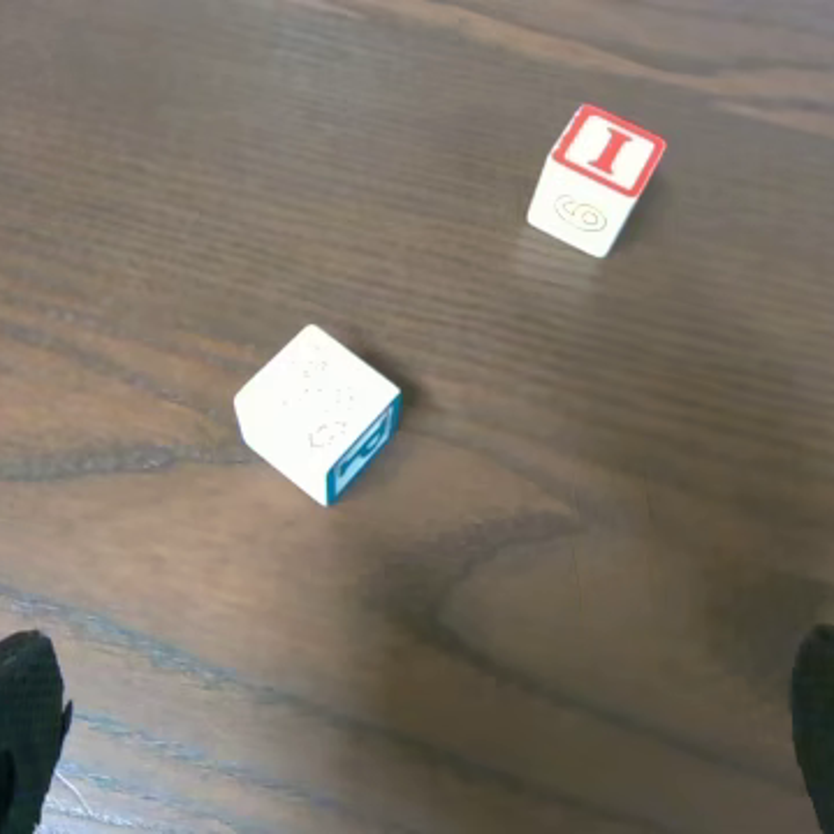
Prompt: teleop here, will the pale block at column 603, row 158 fit between the pads at 4.3 centimeters open?
Response: yes

Prompt: How long is it, the pale block at column 603, row 158? In cm, please. Digits only.
Response: 4.0

Prompt: Let me know the depth of the pale block at column 603, row 158. In cm, please. Digits only.
Response: 23.0

